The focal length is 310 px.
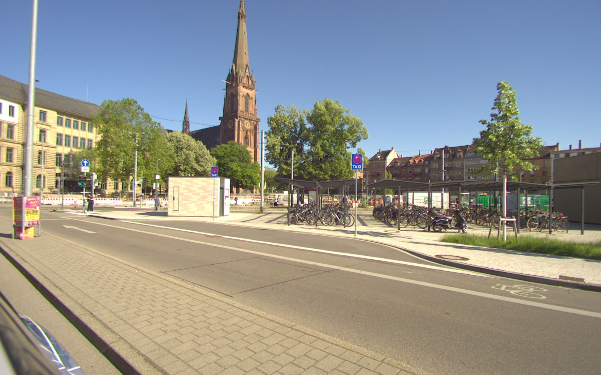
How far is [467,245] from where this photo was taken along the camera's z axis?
35.9 ft

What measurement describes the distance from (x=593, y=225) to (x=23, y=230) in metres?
28.9

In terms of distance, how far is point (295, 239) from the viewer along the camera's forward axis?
11.3 meters

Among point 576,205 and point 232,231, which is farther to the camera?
point 576,205

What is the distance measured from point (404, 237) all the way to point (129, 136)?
62.0 m

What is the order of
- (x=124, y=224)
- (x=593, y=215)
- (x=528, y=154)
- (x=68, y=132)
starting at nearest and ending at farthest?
(x=528, y=154) < (x=124, y=224) < (x=593, y=215) < (x=68, y=132)

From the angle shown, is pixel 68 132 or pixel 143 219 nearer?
pixel 143 219

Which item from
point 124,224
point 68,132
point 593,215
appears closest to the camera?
point 124,224

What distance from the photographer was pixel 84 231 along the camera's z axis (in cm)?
1302

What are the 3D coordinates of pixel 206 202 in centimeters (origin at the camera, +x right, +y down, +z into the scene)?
(-636, 115, 2212)

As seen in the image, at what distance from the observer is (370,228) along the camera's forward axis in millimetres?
16822

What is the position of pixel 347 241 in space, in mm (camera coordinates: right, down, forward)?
(1847, 1887, 11095)

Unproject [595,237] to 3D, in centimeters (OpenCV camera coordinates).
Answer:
(1369, 227, 1429)

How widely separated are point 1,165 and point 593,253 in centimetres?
8146

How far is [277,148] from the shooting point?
195 ft

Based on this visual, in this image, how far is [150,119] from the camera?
6507cm

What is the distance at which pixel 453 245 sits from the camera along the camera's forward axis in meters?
10.8

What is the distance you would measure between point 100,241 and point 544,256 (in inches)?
519

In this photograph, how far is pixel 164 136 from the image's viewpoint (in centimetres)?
7393

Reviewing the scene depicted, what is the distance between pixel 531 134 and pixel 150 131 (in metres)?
64.2

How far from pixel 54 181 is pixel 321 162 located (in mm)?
57556

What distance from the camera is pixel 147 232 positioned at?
43.7 feet

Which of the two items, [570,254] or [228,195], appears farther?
[228,195]
